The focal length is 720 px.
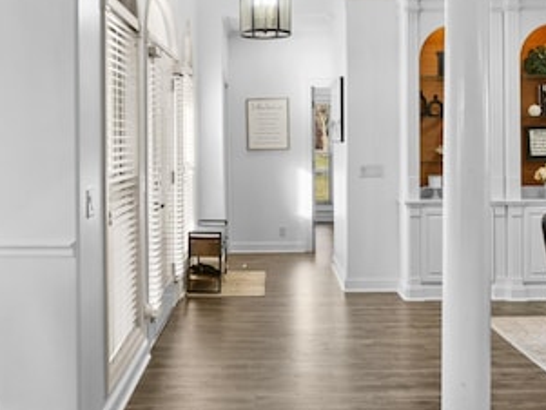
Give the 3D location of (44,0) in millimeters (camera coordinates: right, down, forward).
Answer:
(-922, -824, 2860)

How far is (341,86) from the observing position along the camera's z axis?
6.67 metres

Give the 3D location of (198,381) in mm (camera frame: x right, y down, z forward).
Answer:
(-419, 990, 4175)

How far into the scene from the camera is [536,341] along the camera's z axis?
4877 mm

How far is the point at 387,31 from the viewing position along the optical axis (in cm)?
641

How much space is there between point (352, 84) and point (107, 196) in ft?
11.3

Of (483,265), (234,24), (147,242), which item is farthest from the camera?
(234,24)

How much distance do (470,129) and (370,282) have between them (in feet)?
13.2

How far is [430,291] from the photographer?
632 cm

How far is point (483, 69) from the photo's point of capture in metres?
2.78

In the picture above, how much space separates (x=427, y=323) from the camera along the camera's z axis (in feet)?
17.9

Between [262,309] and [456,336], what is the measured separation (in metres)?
3.22

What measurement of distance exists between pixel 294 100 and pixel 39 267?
656 cm

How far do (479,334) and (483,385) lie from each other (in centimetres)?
20

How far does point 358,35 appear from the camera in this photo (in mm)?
6420

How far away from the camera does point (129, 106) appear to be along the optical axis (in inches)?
165

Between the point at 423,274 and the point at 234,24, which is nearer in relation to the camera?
the point at 423,274

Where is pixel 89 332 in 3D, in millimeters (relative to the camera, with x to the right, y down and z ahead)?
(-798, 552, 3211)

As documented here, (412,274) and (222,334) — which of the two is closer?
(222,334)

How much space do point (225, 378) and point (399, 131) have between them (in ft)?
10.2

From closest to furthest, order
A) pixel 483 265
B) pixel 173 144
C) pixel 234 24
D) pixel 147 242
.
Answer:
pixel 483 265, pixel 147 242, pixel 173 144, pixel 234 24

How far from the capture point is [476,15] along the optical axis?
9.02 feet

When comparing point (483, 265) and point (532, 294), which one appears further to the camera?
point (532, 294)
